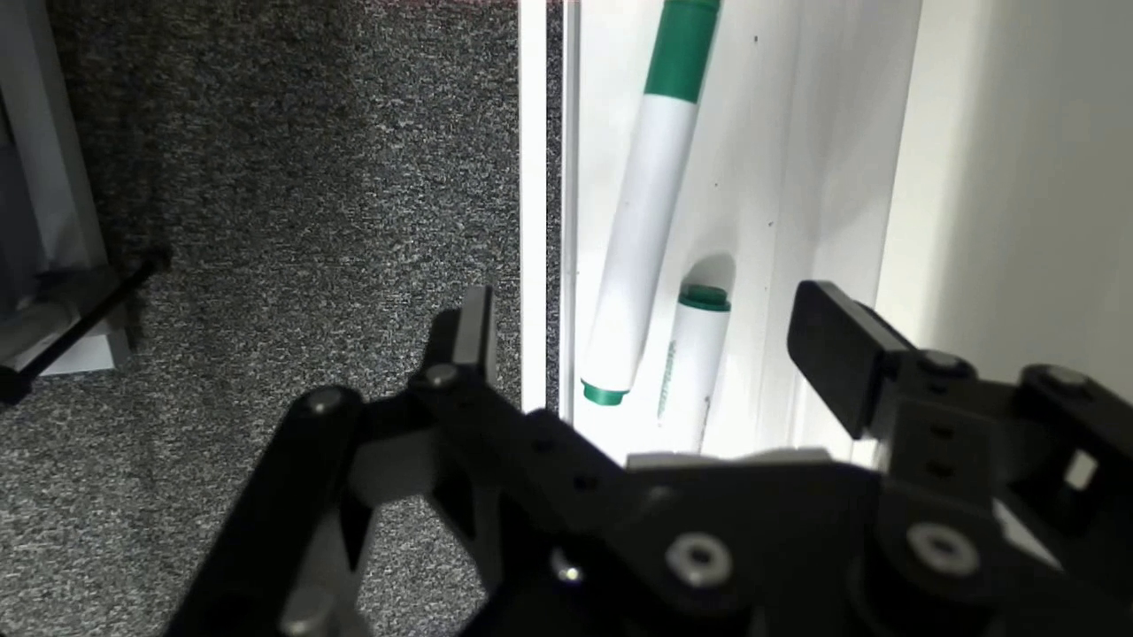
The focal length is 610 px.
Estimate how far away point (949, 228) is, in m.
0.472
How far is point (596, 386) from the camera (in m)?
0.204
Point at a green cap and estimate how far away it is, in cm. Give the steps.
Location: (705, 297)
Opposite edges: (682, 292), (730, 302)
Size in the image = sqrt((730 - 682)^2 + (302 - 292)^2) = 49 px
Real size: about 1.6 cm
Distance = focal length * real size / size in the image = 610 * 1.6 / 49 = 19.9 cm
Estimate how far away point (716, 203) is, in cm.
20.0
